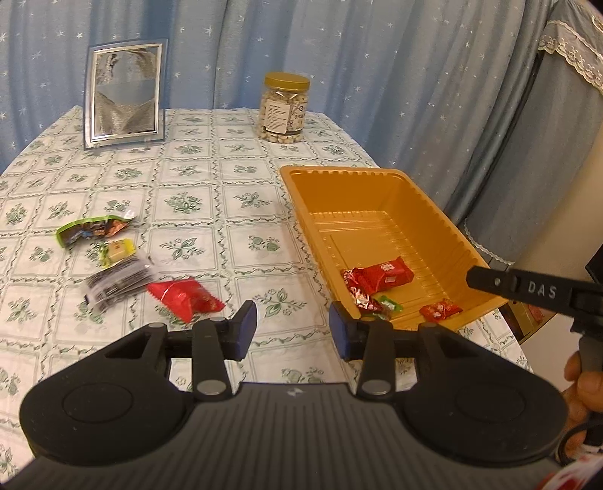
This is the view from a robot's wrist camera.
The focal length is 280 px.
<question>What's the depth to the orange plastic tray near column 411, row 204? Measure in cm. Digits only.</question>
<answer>40.3</answer>
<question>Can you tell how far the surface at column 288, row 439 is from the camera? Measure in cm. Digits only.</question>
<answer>4.5</answer>
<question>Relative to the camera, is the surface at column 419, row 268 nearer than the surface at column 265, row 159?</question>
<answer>Yes.</answer>
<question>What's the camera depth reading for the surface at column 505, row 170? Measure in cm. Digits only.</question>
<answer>95.6</answer>
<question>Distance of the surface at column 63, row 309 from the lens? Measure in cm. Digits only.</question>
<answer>21.7</answer>
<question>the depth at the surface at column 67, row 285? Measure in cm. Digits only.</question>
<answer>23.8</answer>
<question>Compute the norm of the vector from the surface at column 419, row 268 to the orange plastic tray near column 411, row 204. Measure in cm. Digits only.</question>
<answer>10.3</answer>
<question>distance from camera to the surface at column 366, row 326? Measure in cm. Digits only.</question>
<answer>9.9</answer>
